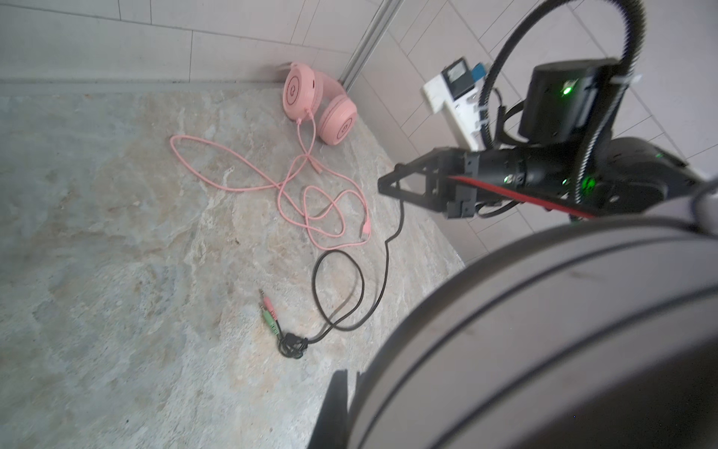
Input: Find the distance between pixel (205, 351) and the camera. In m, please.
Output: 0.303
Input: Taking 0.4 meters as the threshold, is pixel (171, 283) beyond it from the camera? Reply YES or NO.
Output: NO
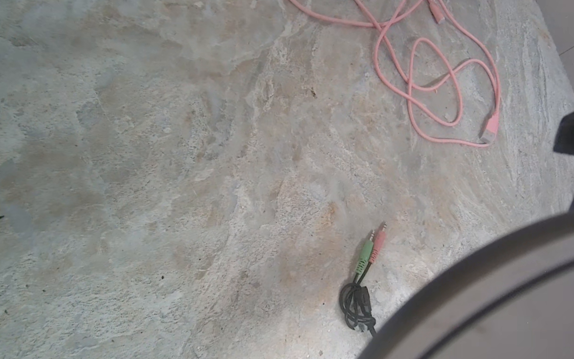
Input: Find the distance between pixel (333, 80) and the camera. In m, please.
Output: 0.352
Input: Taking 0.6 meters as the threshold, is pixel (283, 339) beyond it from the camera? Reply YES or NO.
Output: NO
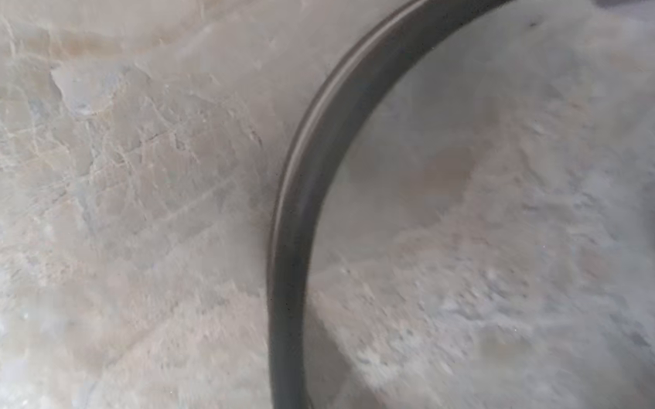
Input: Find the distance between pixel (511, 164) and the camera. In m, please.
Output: 0.157
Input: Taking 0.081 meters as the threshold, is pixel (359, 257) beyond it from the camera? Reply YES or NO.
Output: YES
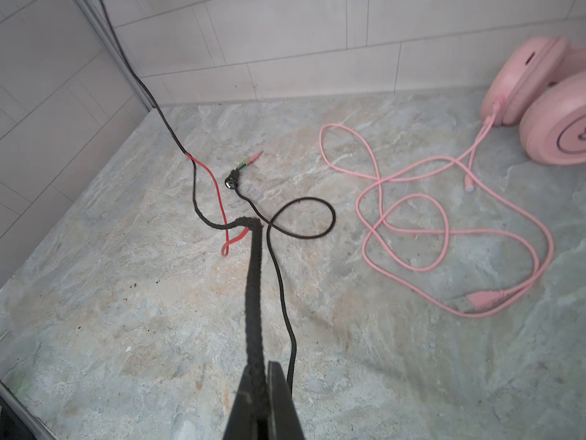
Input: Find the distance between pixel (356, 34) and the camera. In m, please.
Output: 0.514
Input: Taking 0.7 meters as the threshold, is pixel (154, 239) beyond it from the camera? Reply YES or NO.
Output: NO
